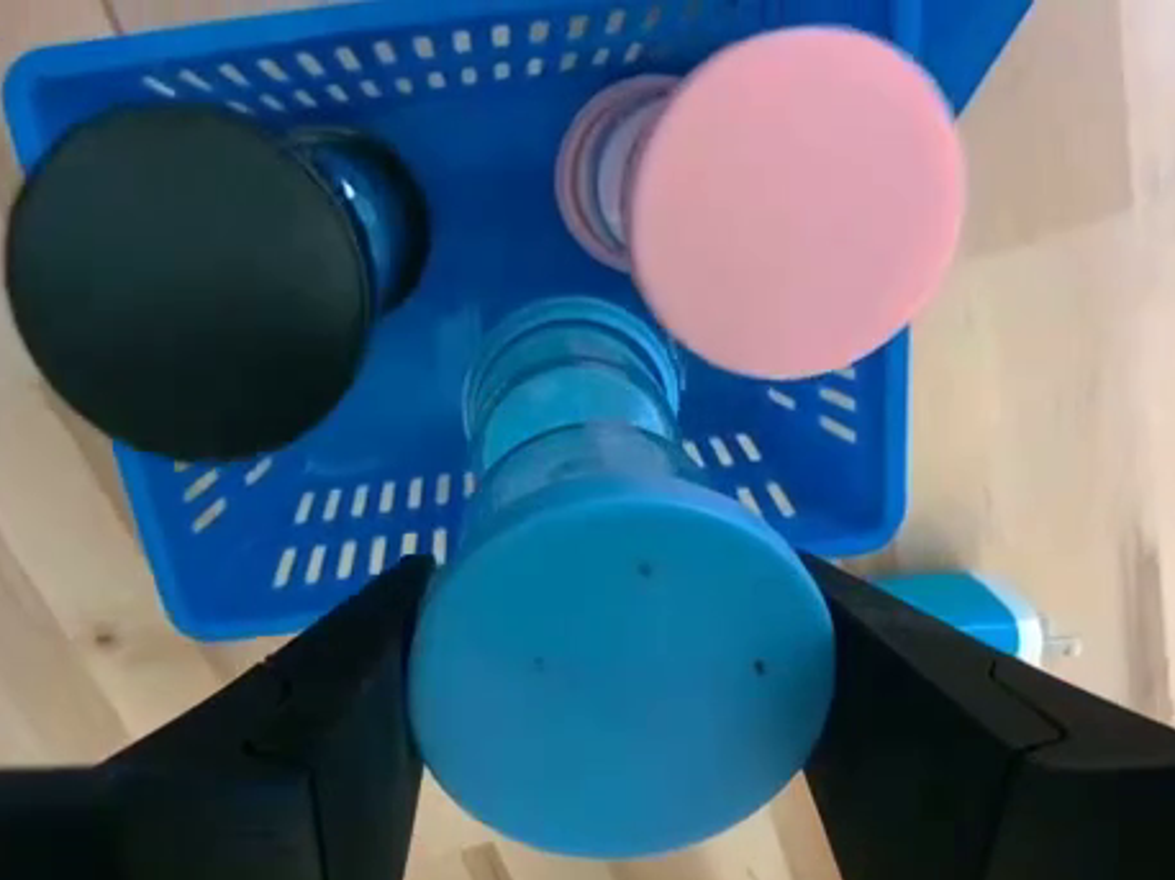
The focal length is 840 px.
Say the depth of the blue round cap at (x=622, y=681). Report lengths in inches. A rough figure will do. roughly 3 inches
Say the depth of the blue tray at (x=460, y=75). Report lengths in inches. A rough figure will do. roughly 7 inches
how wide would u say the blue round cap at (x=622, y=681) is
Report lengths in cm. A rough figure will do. roughly 4 centimetres
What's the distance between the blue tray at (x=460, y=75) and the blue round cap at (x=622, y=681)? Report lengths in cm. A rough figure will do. roughly 14 centimetres
